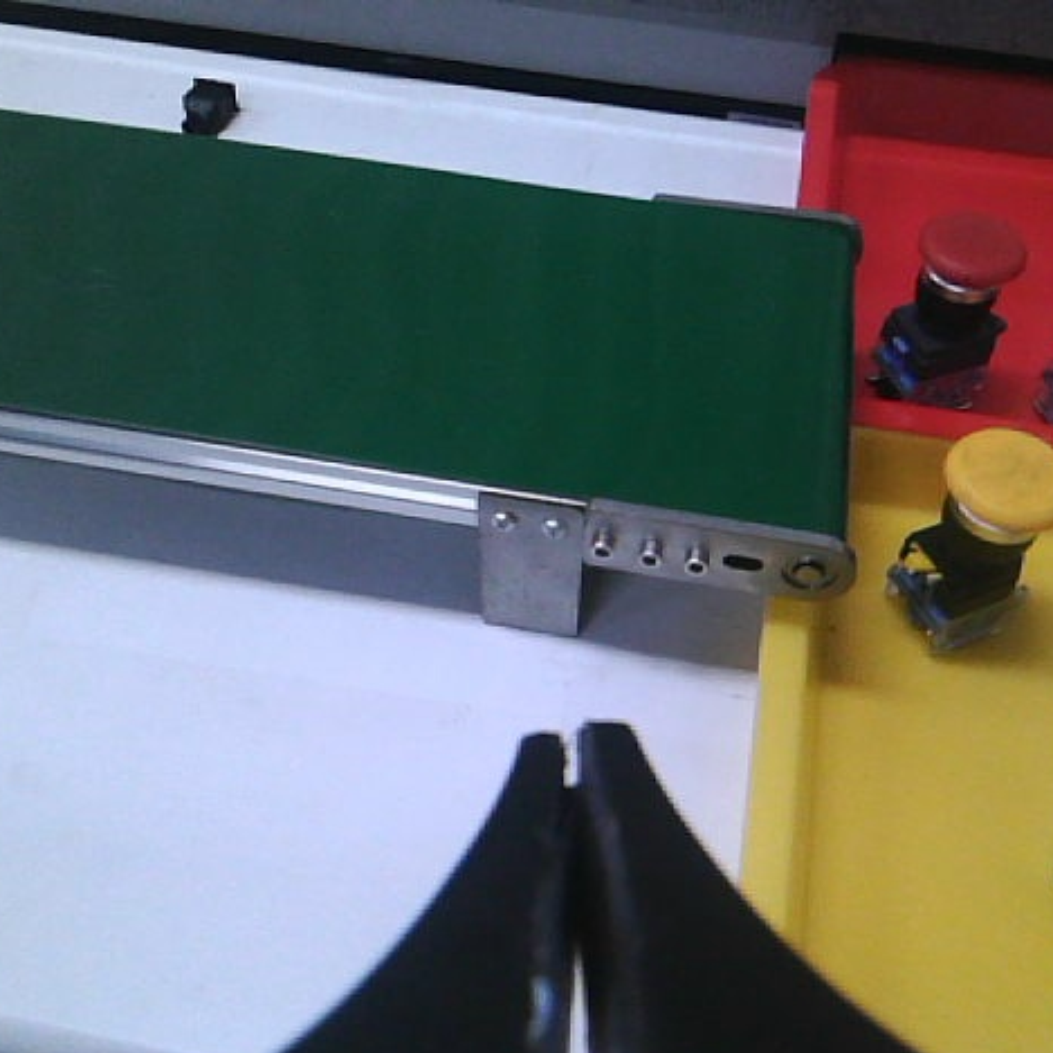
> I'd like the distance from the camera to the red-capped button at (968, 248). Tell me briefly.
Maybe 394 millimetres.
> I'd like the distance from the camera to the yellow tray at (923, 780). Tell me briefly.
Maybe 351 millimetres.
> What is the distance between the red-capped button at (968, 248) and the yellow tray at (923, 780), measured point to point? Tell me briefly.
About 186 millimetres.
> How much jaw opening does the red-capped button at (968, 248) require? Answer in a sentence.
That'd be about 36 millimetres.
